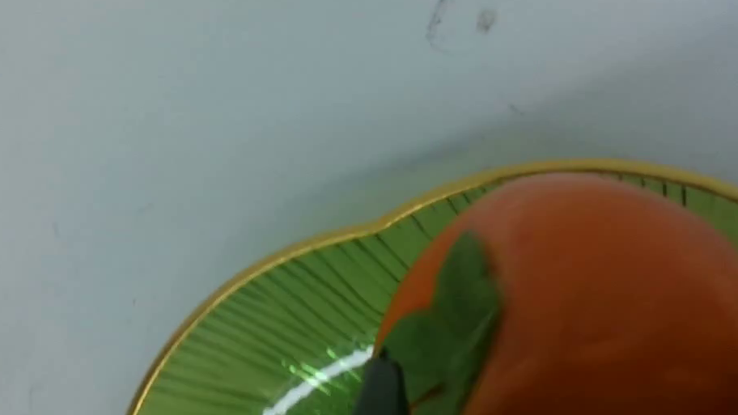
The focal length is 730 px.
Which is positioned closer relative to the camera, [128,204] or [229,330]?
[229,330]

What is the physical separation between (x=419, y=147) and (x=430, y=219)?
0.159 ft

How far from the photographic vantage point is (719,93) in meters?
0.212

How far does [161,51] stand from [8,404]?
0.495 feet

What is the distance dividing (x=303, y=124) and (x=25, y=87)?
148 mm

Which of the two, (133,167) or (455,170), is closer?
(455,170)

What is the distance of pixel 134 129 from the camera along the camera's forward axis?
0.291 meters

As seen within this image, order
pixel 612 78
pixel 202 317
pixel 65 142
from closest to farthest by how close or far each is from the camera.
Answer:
pixel 202 317, pixel 612 78, pixel 65 142

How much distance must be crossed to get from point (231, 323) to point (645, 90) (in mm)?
137

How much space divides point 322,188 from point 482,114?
5.8 centimetres

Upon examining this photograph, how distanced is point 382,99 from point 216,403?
11.5cm

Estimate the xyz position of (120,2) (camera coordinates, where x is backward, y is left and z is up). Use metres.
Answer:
(-0.320, 0.109, 0.089)

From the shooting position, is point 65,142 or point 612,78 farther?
point 65,142

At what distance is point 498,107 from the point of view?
0.772 feet

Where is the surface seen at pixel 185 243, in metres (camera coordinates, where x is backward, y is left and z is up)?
(-0.264, 0.067, -0.013)

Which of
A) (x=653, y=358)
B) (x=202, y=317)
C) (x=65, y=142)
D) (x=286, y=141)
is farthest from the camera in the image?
(x=65, y=142)

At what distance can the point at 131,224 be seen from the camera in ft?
0.904

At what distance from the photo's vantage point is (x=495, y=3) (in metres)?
0.248

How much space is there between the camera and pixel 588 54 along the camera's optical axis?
9.07 inches

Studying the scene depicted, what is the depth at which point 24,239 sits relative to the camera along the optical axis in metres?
0.294

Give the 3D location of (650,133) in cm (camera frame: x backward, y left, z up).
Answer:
(-21.6, -8.0, 2.1)

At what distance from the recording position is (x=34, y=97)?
321 mm

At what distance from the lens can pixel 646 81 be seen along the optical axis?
8.70 inches
